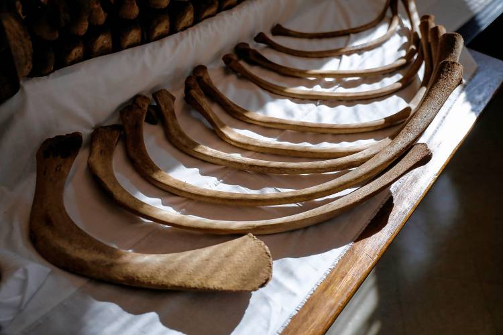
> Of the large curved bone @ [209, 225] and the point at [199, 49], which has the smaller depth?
large curved bone @ [209, 225]
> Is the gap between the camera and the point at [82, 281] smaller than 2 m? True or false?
True
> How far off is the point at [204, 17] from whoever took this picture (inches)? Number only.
77.4
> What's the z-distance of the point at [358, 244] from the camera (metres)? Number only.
1.479
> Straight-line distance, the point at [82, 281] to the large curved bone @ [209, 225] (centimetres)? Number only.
26.3
